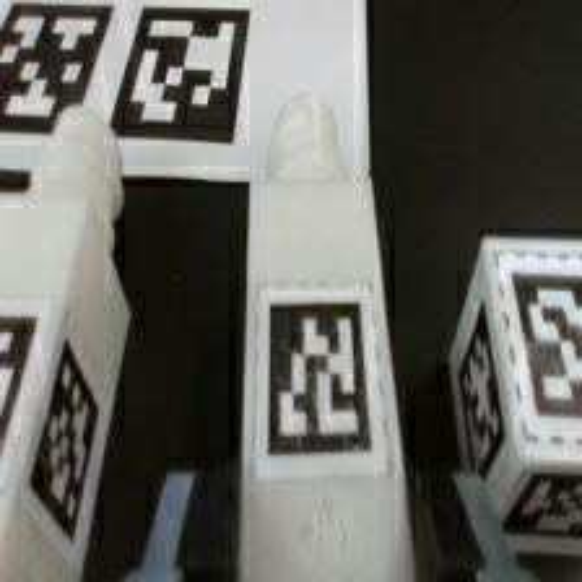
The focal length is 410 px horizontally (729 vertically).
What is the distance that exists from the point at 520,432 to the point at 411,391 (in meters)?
0.04

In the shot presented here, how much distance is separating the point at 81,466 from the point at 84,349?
1.6 centimetres

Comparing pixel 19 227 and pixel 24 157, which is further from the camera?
pixel 24 157

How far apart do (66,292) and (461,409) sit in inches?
3.80

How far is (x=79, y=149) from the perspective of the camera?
11.6 centimetres

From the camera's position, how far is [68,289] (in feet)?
0.30

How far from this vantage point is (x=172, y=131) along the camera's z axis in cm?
15.3

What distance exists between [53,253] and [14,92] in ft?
0.32

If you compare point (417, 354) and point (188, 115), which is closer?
point (417, 354)

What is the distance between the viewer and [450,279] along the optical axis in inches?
5.01

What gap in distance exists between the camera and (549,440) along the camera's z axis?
78 millimetres

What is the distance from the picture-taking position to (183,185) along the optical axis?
5.64 inches

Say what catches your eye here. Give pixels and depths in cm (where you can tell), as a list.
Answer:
- marker board (261, 66): 16.5 cm
- rounded peg (307, 131)
- black table (468, 118): 15.2 cm
- taller block (63, 287): 9.2 cm
- cube (520, 365): 8.4 cm
- white chair block (320, 365)

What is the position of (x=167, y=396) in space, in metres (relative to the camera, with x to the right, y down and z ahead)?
(-0.036, 0.017, 0.116)

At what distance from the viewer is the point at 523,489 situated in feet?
0.28

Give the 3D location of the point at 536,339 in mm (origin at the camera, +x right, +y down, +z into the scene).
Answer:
(50, 6, 86)

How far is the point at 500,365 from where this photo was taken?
0.09 metres

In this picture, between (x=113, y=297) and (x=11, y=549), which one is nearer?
(x=11, y=549)
